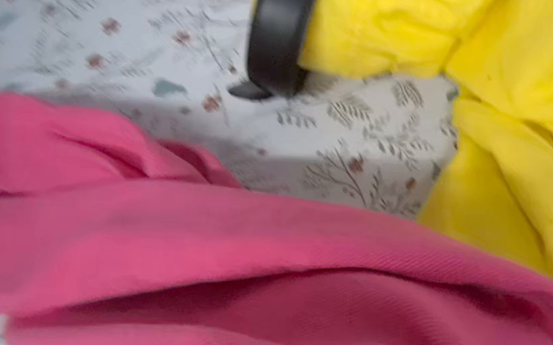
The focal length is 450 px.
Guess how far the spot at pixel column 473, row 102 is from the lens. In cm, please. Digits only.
32.8

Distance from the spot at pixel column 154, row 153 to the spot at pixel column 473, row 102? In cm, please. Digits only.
22.1

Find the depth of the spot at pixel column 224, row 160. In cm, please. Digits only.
41.0

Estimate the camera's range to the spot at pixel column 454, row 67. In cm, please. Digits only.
33.8

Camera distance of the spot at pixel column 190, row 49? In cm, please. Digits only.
48.1

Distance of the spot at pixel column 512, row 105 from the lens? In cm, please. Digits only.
29.4

